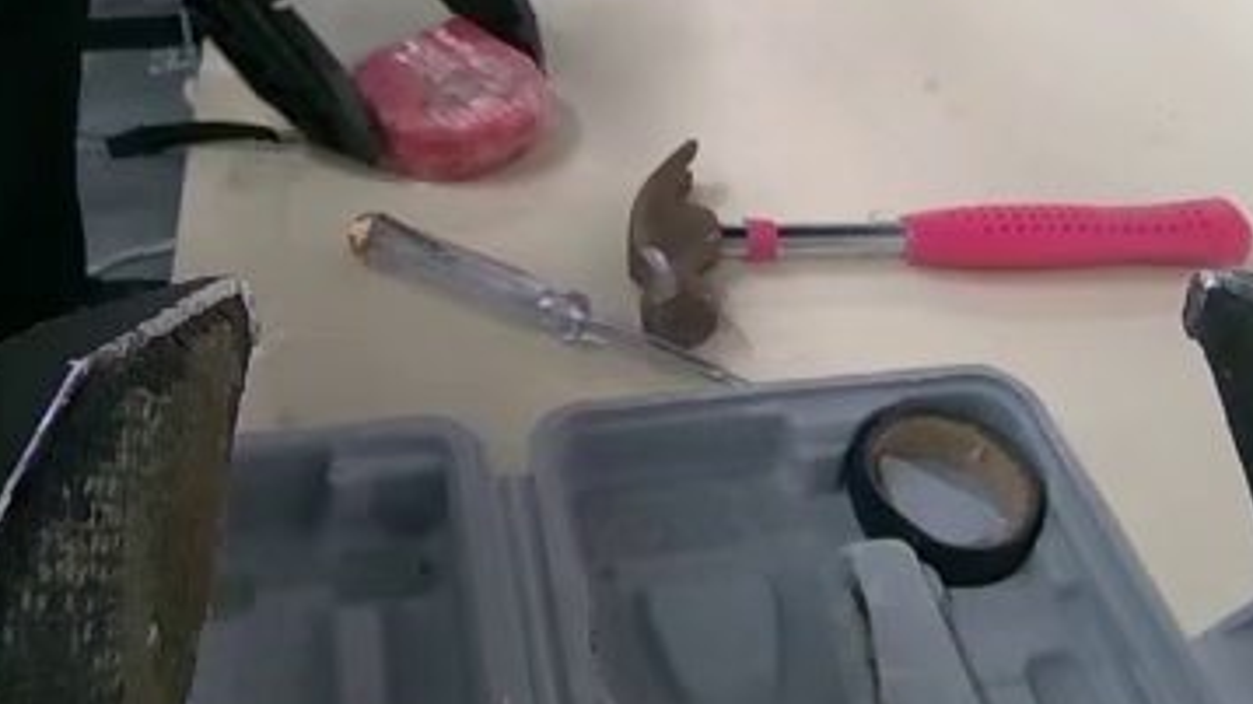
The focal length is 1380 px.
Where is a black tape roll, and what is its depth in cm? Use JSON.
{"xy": [922, 432], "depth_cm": 31.5}
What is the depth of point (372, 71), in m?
0.42
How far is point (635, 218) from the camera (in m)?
0.38
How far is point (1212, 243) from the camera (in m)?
0.39
